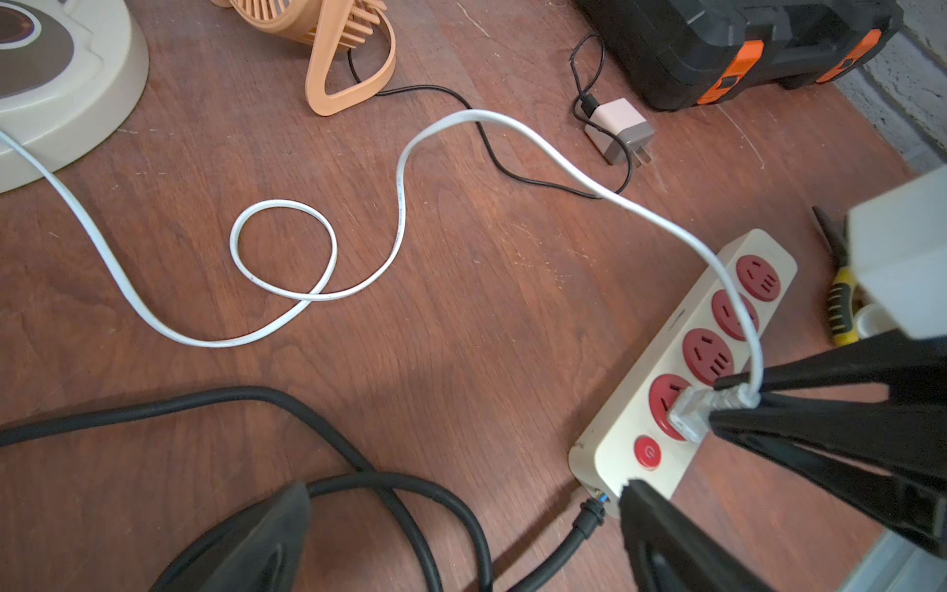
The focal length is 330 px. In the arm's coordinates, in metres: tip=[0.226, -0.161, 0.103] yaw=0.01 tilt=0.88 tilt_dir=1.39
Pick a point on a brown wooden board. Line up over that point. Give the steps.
Brown wooden board: pixel (462, 307)
Where the gripper would land: (428, 471)
Gap right in the picture ≈ 0.018 m
Gap up in the picture ≈ 0.090 m
Picture right, in the arm's axes = (cos(yaw), sin(yaw)) = (cos(0.01), sin(0.01)) = (1.000, 0.010)
Picture up, in the arm's axes = (-sin(yaw), cos(yaw)) = (-0.010, 1.000)
Move = gap right * picture right + gap up * picture up = 0.018 * (1.000, 0.010) + 0.090 * (-0.010, 1.000) = (0.017, 0.090) m
New position = tip + move = (0.226, -0.161) + (0.017, 0.090) = (0.243, -0.071) m
Length of the move = sqrt(0.017^2 + 0.090^2) = 0.092 m
Lined up to begin with (within 0.02 m)? 0.092 >= 0.02, so no
